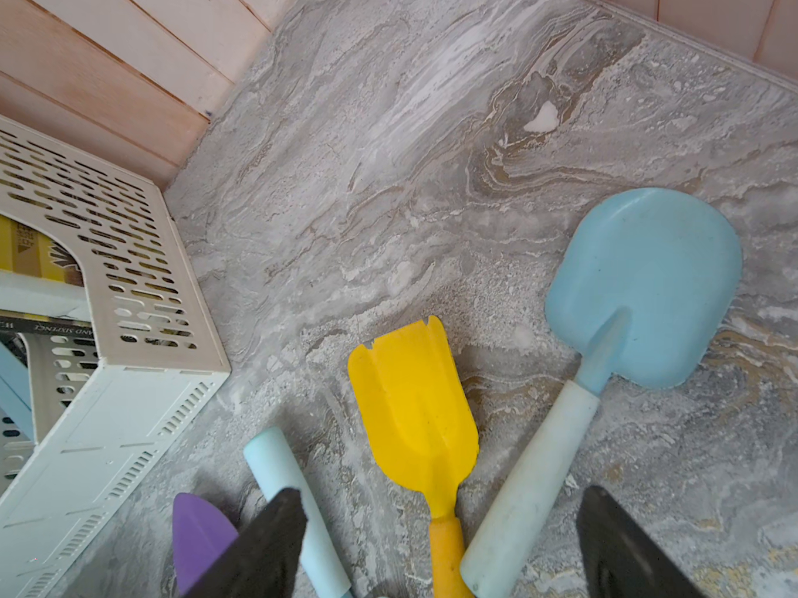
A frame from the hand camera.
(1) Along the gripper's pointing direction, how far is the fingertip plane from the yellow shovel? Answer in meters. Answer in JSON.
Solution: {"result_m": 0.12}
(2) Q: lateral offset of the yellow shovel from the end effector's fingertips. Answer in meters. Answer in JSON. Positive means right.
Solution: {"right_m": -0.02}
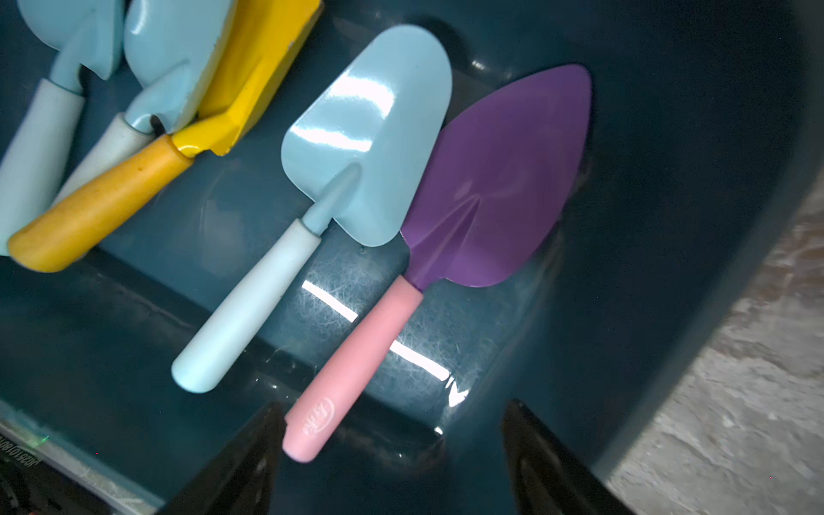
(3) Along the gripper's pointing direction, how far is the fingertip plane from the yellow shovel? Answer in meters. Answer in JSON.
Solution: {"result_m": 0.10}
(4) Q: lateral offset of the yellow shovel from the end effector's fingertips. Answer in meters. Answer in JSON. Positive means right.
Solution: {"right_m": -0.06}
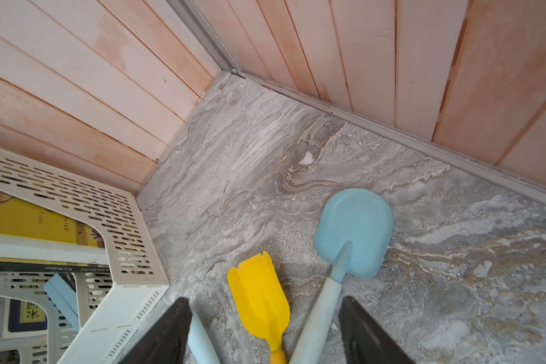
(5) Along the gripper's pointing direction, how far is the fingertip plane from the yellow shovel? Answer in meters. Answer in JSON.
Solution: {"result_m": 0.12}
(6) Q: lateral offset of the yellow shovel from the end effector's fingertips. Answer in meters. Answer in JSON. Positive means right.
Solution: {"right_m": -0.01}
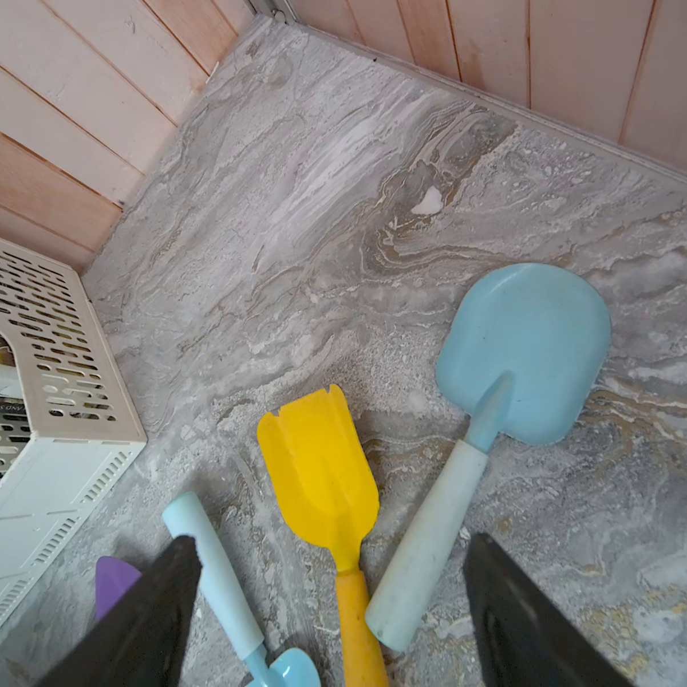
(7) Along the gripper's pointing direction, how far is the fingertip plane from the yellow shovel? Answer in meters. Answer in JSON.
Solution: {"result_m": 0.12}
(8) Q: lateral offset of the yellow shovel from the end effector's fingertips. Answer in meters. Answer in JSON. Use signs: + is right.
Solution: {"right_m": -0.01}
